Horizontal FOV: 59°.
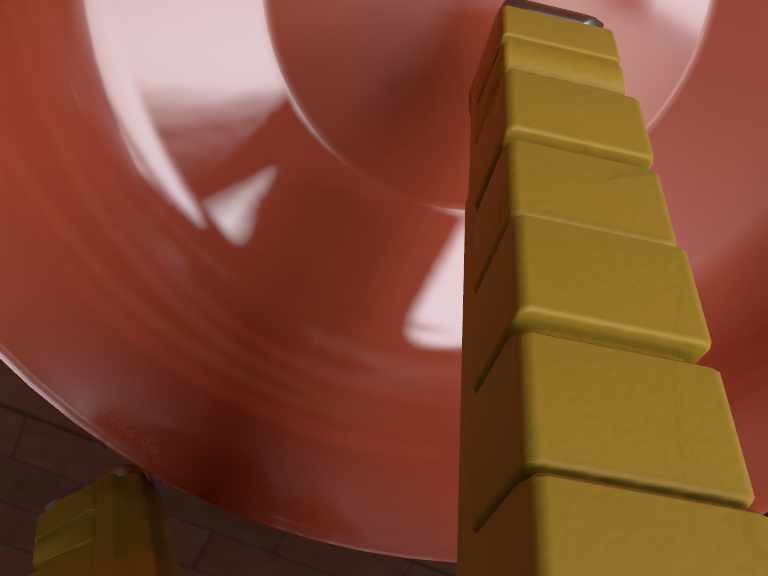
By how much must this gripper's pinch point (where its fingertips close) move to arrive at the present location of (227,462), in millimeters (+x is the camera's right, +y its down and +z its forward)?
(-36, 6, -16)

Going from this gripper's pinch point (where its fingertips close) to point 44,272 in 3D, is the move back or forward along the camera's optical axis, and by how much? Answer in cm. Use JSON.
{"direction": "back", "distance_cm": 2.5}

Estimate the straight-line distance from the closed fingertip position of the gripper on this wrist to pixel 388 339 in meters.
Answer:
0.018

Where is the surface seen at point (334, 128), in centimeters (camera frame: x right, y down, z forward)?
(-1.0, -3.3, 13.8)

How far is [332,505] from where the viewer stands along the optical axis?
0.414ft

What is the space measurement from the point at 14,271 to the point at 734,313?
13.5 cm

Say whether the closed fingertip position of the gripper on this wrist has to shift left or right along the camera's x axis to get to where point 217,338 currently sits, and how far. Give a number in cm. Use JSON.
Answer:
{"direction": "left", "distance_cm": 4.1}

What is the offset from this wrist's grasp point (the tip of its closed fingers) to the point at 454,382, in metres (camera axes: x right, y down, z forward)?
(0.008, -0.005, 0.008)

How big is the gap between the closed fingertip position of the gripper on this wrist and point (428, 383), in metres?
0.009

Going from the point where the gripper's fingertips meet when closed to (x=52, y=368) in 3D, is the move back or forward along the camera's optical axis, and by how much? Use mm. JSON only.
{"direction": "back", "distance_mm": 29}

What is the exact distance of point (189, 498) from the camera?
1471 millimetres

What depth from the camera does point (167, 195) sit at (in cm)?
13.3

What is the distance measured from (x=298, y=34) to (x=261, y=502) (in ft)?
0.289

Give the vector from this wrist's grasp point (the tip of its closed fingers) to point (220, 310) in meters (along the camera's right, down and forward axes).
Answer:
(-0.041, -0.021, -0.001)

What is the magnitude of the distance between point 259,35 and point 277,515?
0.295ft

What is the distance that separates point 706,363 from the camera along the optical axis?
13.7 centimetres

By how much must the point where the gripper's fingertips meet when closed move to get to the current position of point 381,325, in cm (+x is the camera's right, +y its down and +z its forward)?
(-0.8, -1.7, 0.8)

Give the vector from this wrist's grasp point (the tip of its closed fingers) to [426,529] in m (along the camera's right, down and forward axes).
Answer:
(0.000, 0.020, -0.012)

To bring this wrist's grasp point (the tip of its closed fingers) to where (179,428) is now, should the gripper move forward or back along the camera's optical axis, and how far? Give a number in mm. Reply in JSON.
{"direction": "back", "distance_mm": 18}

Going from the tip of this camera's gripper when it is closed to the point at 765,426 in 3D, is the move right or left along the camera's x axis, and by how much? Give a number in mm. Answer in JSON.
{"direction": "right", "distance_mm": 63}
